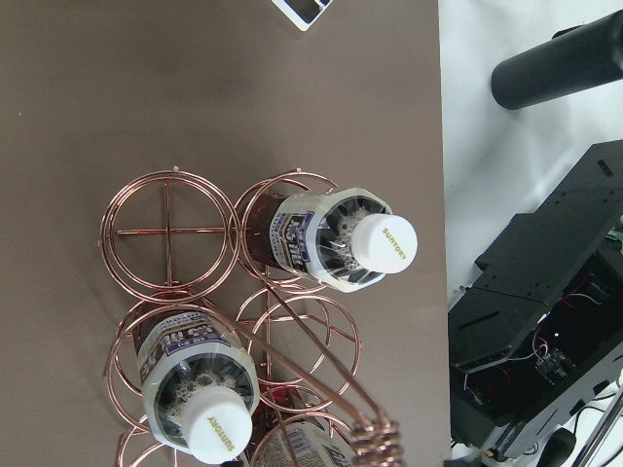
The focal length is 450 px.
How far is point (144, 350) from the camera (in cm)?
28.1
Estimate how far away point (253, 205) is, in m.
0.371
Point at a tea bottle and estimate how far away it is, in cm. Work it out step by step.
Position in the image: (331, 238)
Opposite edges: (317, 279), (348, 189)
Span in pixels = √((348 − 317)² + (279 − 189)²) = 95 px
Physical span ≈ 5.6 cm
Distance = focal length × physical span / span in pixels = 450 × 5.6 / 95 = 26.5 cm
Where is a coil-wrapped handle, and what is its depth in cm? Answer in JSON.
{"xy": [375, 443], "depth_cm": 19.9}
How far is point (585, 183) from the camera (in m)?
0.598
